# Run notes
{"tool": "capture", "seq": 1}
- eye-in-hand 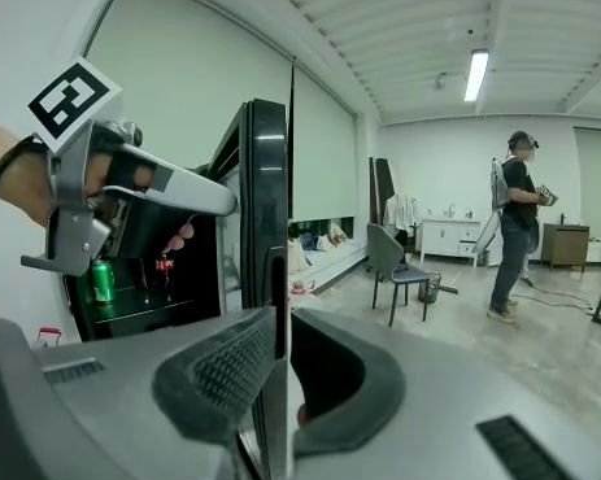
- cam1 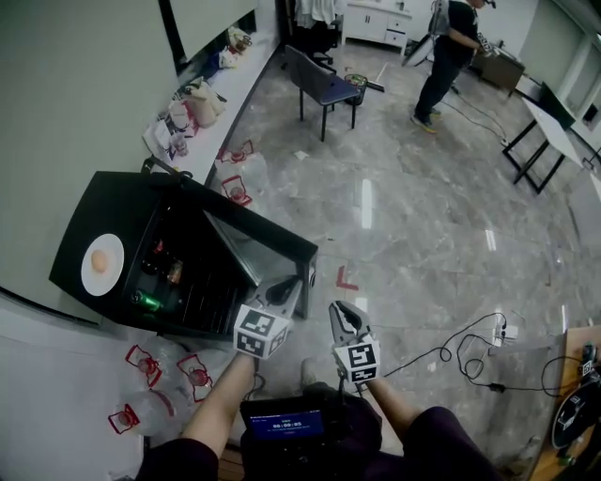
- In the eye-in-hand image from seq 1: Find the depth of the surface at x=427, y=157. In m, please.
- The picture puts the surface at x=427, y=157 at a depth of 3.06 metres.
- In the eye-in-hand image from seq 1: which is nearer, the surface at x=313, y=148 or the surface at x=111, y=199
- Between the surface at x=313, y=148 and the surface at x=111, y=199, the one closer to the camera is the surface at x=111, y=199.
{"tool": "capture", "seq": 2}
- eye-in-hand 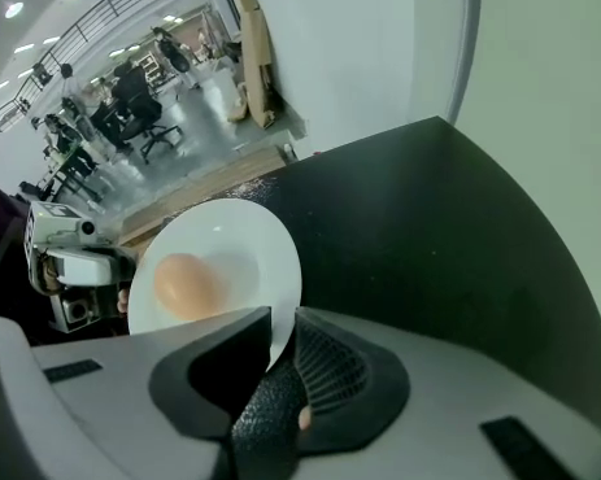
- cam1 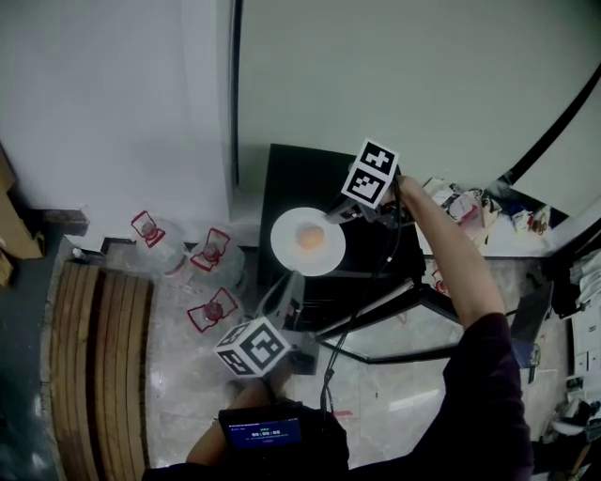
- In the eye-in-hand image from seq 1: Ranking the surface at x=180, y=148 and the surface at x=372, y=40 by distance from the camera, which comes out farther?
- Between the surface at x=180, y=148 and the surface at x=372, y=40, the one lying at greater depth is the surface at x=372, y=40.
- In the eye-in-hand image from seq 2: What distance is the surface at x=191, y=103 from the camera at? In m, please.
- The surface at x=191, y=103 lies at roughly 2.32 metres from the camera.
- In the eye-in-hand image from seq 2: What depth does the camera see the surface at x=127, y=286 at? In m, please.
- From where the picture was taken, the surface at x=127, y=286 is about 0.17 metres away.
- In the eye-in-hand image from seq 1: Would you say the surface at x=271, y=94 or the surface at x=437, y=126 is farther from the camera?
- Of the surface at x=271, y=94 and the surface at x=437, y=126, the more distant from the viewpoint is the surface at x=437, y=126.
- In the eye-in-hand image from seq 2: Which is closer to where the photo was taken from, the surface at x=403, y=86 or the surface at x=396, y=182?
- In the comparison between the surface at x=403, y=86 and the surface at x=396, y=182, the closer to the camera is the surface at x=396, y=182.
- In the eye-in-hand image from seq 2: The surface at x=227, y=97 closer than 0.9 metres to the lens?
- No
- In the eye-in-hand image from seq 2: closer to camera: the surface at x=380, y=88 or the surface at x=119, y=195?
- Between the surface at x=380, y=88 and the surface at x=119, y=195, the one closer to the camera is the surface at x=380, y=88.
